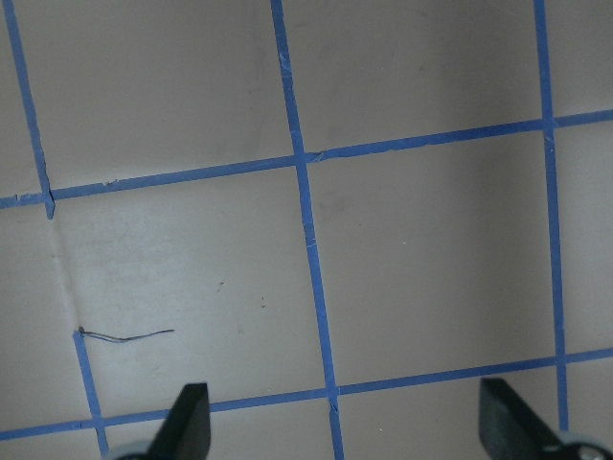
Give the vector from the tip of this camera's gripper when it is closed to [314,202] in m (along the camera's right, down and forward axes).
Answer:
(-0.009, -0.084, 0.274)

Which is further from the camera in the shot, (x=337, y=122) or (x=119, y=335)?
(x=119, y=335)

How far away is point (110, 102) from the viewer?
0.42 meters

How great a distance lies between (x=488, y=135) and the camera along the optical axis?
0.43 m

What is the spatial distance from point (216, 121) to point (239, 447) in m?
0.34

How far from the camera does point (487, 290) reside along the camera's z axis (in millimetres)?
450

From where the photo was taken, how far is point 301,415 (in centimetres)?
46.8

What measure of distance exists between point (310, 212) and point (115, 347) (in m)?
0.24

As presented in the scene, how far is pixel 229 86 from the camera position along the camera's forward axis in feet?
1.36

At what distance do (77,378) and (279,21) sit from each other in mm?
409

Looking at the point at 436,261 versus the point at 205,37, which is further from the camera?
the point at 436,261

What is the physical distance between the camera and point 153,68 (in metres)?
0.41

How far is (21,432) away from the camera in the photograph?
0.47 m

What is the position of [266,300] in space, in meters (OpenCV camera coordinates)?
(-0.046, 0.074, 0.448)

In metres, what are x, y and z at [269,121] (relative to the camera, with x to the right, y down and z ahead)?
(-0.041, -0.101, 0.421)

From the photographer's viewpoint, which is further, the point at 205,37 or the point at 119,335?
the point at 119,335

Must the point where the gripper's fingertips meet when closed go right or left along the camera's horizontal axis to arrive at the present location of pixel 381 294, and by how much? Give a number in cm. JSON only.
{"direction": "right", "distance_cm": 6.0}

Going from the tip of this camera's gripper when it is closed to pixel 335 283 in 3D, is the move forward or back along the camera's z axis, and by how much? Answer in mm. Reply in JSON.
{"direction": "forward", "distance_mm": 287}

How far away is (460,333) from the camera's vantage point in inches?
17.95

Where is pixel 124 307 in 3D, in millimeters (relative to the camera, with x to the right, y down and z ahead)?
(-190, 81, 446)

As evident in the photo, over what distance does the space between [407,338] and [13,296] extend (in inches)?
15.78

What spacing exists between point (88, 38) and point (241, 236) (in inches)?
9.07

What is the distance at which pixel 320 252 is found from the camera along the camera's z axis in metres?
0.44

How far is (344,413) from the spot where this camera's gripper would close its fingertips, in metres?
0.34

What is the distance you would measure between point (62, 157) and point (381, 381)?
0.39 m
